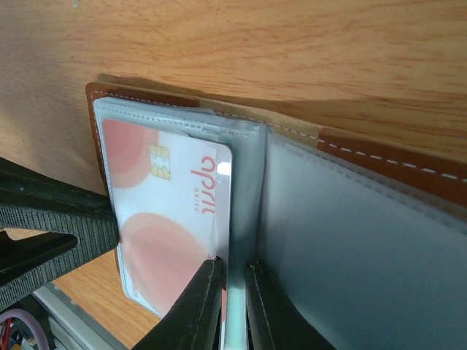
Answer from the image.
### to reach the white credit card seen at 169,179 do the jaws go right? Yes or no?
No

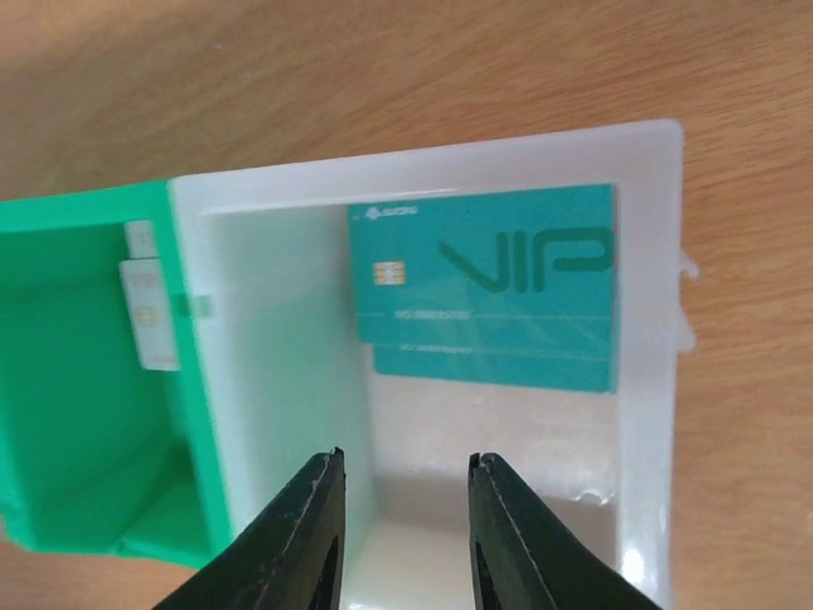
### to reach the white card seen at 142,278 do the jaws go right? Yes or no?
No

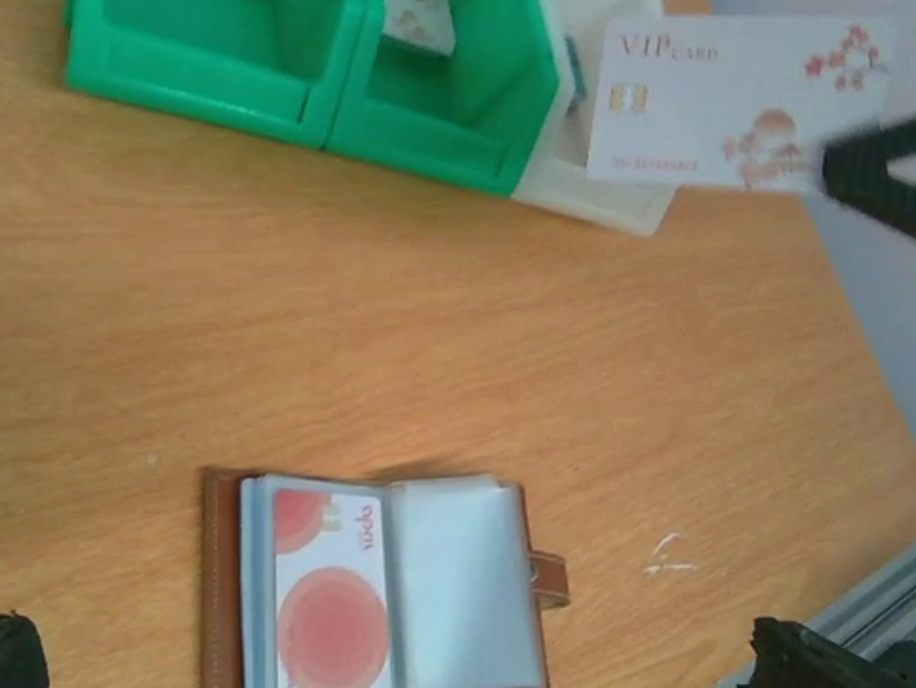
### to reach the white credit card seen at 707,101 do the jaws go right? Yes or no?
Yes

